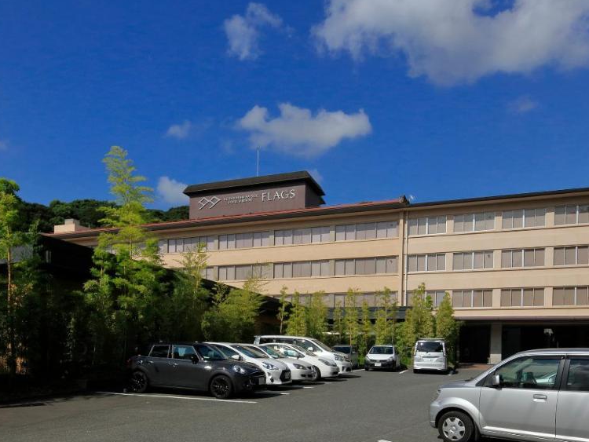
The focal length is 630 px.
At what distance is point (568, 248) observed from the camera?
45.2 m

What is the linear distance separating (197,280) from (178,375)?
33.0ft

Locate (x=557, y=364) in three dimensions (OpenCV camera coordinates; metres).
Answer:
(3.73, 2.05, 9.22)

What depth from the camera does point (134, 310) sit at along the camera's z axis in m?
21.2

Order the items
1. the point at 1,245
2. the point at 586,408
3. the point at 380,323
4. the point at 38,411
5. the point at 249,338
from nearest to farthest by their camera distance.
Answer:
1. the point at 586,408
2. the point at 38,411
3. the point at 1,245
4. the point at 249,338
5. the point at 380,323

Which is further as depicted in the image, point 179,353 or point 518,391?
point 179,353

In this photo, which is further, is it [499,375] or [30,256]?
[30,256]

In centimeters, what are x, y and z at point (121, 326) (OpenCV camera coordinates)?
(-565, 343, 2025)

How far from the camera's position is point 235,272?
5495cm

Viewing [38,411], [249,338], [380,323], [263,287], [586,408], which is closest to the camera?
[586,408]

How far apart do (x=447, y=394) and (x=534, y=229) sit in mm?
39041

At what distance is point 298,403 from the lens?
1598 cm

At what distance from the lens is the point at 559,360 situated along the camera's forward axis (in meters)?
9.23

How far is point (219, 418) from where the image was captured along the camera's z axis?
1281 centimetres

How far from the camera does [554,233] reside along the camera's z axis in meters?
45.6

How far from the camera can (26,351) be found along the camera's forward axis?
1671cm

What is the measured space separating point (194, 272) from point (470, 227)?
27039 millimetres

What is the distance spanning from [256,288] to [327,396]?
2048 cm

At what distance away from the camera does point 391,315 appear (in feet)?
148

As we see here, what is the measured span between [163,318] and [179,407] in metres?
8.61

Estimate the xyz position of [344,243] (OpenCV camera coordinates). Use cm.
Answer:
(403, 186, 5168)

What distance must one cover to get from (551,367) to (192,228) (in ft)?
163

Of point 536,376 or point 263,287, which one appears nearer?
point 536,376
